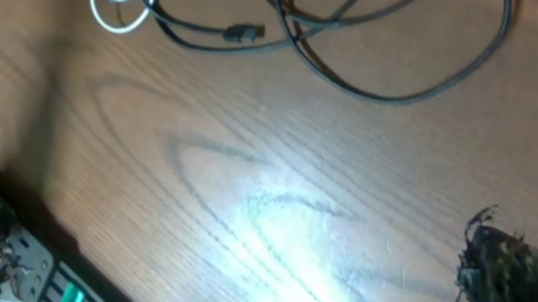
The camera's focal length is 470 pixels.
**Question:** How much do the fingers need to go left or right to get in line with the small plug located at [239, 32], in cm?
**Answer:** right by 1.7 centimeters

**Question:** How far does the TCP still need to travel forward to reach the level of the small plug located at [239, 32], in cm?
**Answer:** 32.8 centimeters

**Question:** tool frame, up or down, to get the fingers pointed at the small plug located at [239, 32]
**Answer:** down

